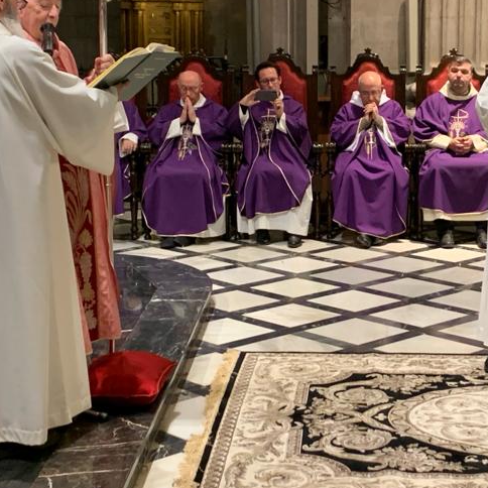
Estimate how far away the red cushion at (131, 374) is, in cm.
414.5
